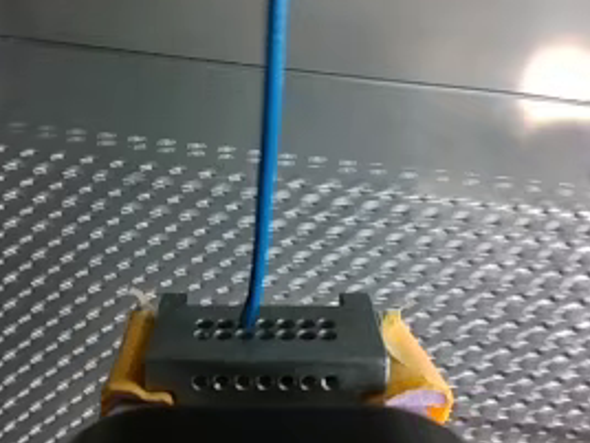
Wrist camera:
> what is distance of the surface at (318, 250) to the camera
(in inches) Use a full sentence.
Relative to the camera, the surface at (318, 250) sits at a depth of 17.8 in.
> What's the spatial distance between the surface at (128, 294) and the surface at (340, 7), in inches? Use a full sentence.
The distance separating the surface at (128, 294) and the surface at (340, 7) is roughly 9.3 in.
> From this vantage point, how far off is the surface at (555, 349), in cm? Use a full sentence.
The distance between the lens and the surface at (555, 349) is 47.1 cm.
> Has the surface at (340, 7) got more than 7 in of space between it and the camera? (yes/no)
yes
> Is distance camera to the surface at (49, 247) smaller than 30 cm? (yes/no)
no
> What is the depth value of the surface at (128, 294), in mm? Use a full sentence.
In this image, the depth of the surface at (128, 294) is roughly 461 mm.
